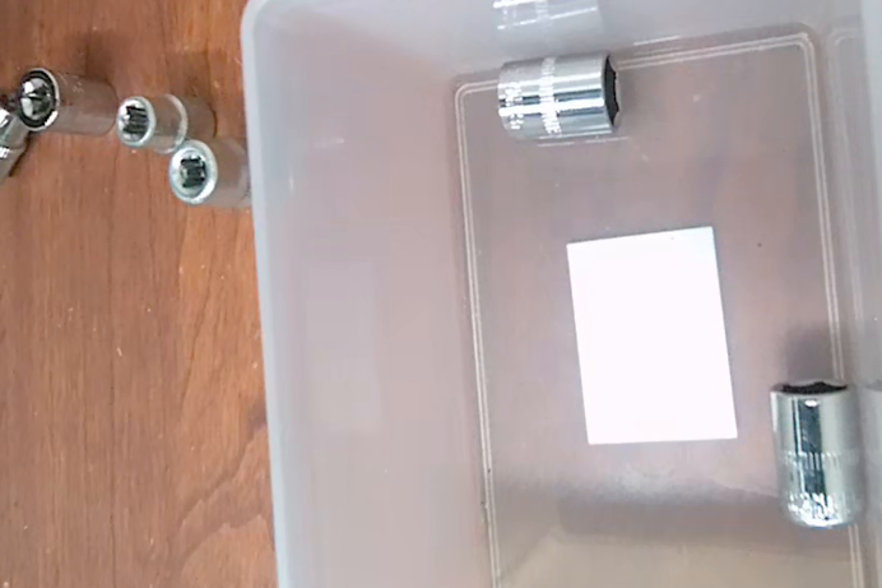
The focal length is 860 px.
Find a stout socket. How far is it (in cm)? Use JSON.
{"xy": [560, 97], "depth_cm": 19.2}
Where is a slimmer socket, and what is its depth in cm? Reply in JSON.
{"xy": [817, 452], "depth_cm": 17.4}
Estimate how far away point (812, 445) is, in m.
0.174
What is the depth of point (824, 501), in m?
0.174
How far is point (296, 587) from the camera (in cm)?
15.4
